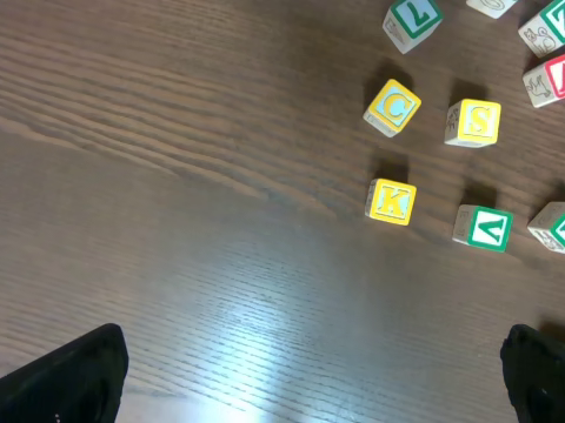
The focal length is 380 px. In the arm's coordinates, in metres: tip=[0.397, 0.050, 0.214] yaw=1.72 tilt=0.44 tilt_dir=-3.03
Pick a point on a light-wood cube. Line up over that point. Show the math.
Light-wood cube: at (563, 227)
Spot straight below the gripper: (305, 248)
Gap right in the image: about 0.195 m
Gap up in the image: about 0.020 m
Image right, in the arm's axes = (cos(yaw), sin(yaw)) = (cos(1.72), sin(1.72)) = (-0.149, 0.989)
Image up, in the arm's axes = (-sin(yaw), cos(yaw)) = (-0.989, -0.149)
Move = gap right * image right + gap up * image up = 0.195 * (-0.149, 0.989) + 0.020 * (-0.989, -0.149) = (-0.049, 0.190) m
New position = tip + move = (0.397, 0.050) + (-0.049, 0.190) = (0.348, 0.240) m
Distance to move = sqrt((-0.049)^2 + 0.190^2) = 0.196 m
Lined up already (within 0.02 m)? 0.196 >= 0.02, so no
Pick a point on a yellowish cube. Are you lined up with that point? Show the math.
Yellowish cube: at (391, 200)
Spot straight below the gripper: (305, 248)
Gap right in the image: about 0.064 m
Gap up in the image: about 0.039 m
Image right, in the arm's axes = (cos(yaw), sin(yaw)) = (cos(1.72), sin(1.72)) = (-0.149, 0.989)
Image up, in the arm's axes = (-sin(yaw), cos(yaw)) = (-0.989, -0.149)
Move = gap right * image right + gap up * image up = 0.064 * (-0.149, 0.989) + 0.039 * (-0.989, -0.149) = (-0.048, 0.057) m
New position = tip + move = (0.397, 0.050) + (-0.048, 0.057) = (0.349, 0.107) m
Distance to move = sqrt((-0.048)^2 + 0.057^2) = 0.075 m
Lined up (within 0.02 m)? 0.075 >= 0.02, so no
